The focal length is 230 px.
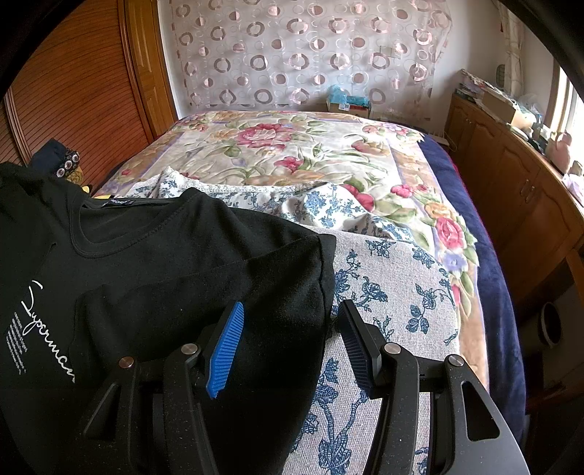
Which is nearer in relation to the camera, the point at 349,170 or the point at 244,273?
the point at 244,273

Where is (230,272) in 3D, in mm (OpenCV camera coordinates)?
(-36, 14, 134)

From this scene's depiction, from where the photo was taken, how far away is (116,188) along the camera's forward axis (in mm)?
639

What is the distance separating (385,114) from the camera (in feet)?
4.661

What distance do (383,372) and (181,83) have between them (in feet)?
7.321

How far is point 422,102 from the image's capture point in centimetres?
125.3

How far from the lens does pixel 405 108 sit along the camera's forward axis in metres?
1.338

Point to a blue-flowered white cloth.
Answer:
(383, 292)

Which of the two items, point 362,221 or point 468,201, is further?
point 468,201

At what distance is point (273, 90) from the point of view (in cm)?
146.9

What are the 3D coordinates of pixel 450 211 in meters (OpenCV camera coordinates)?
(0.465, -0.111, 0.550)

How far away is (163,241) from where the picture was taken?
155 millimetres

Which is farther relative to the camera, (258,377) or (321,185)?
(321,185)

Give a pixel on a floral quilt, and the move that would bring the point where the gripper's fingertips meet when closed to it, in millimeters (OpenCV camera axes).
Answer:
(292,146), offset (3, -417, 668)

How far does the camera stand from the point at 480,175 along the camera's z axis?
0.982 m

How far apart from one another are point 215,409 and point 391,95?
74.03 inches

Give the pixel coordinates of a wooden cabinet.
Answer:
(511, 183)

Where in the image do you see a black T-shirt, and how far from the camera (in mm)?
(153, 256), 147 mm

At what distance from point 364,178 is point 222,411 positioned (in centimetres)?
67.7

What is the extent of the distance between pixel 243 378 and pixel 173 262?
91 mm

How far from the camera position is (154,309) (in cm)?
12.0
